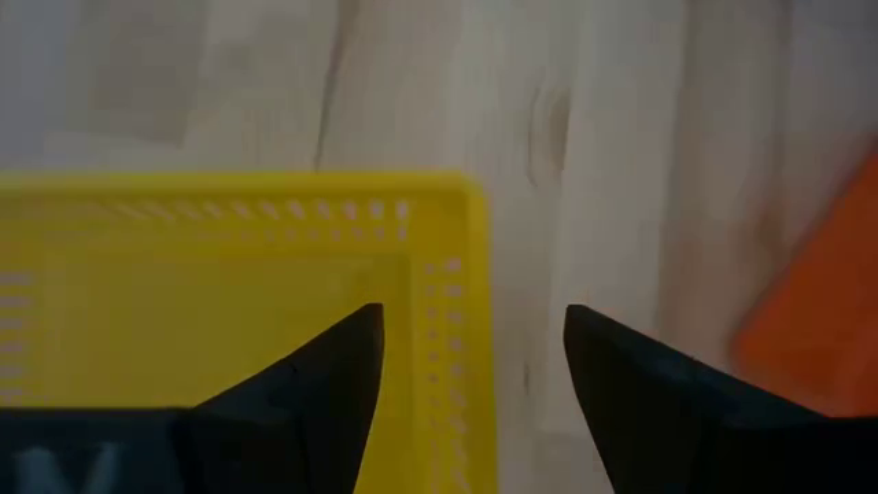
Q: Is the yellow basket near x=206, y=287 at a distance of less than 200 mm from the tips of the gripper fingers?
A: Yes
